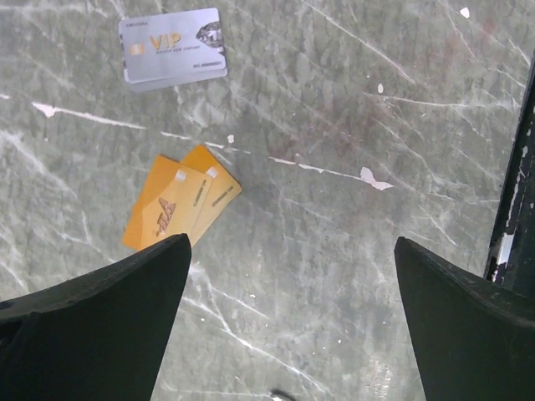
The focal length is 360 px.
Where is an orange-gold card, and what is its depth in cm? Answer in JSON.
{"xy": [177, 187], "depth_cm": 31.9}
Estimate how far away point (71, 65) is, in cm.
31.6
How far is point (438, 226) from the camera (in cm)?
33.4
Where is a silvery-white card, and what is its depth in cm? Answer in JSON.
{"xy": [172, 42], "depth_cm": 31.5}
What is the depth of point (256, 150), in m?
0.325
